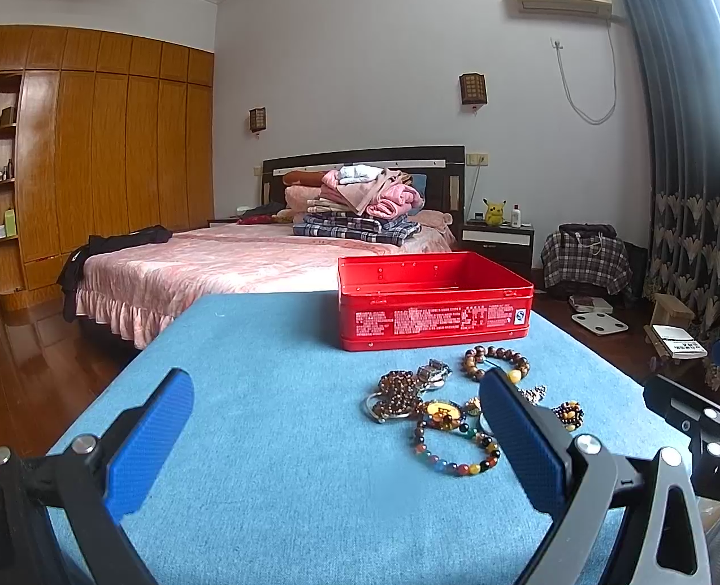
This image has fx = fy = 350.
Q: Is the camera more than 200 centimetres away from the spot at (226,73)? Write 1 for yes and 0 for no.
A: 1
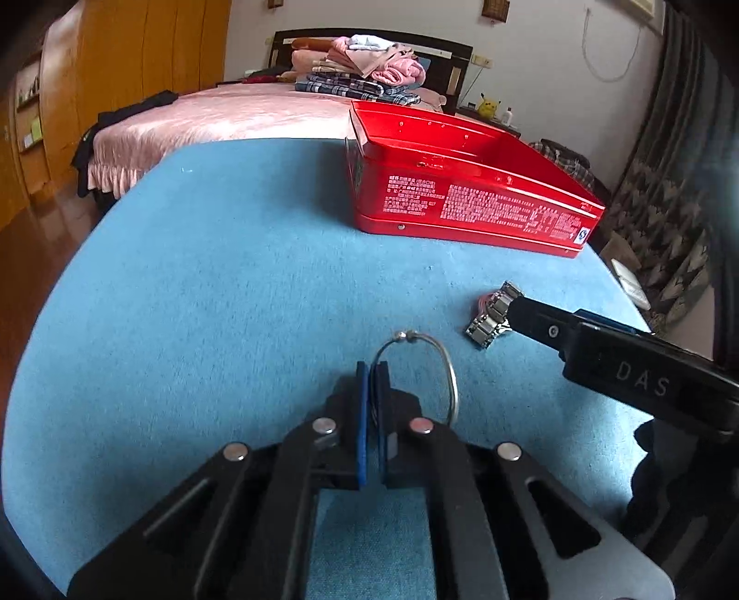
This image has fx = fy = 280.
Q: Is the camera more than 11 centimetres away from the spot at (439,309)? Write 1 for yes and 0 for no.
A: 1
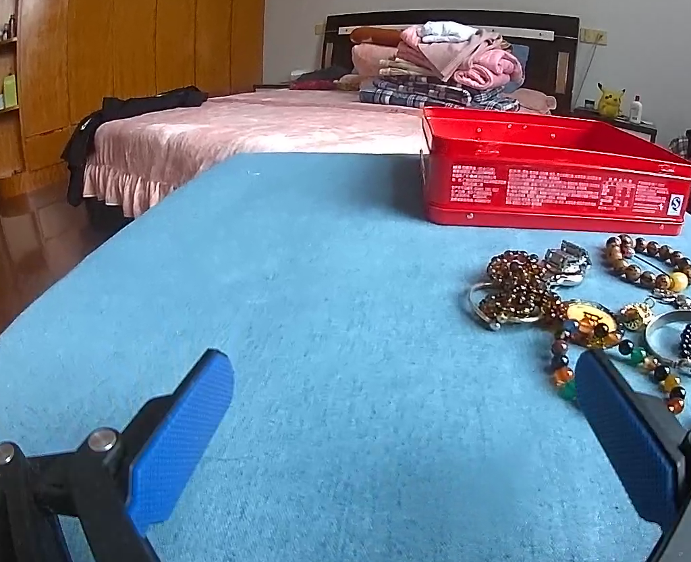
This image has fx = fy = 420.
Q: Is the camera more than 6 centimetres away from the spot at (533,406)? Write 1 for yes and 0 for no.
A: 1
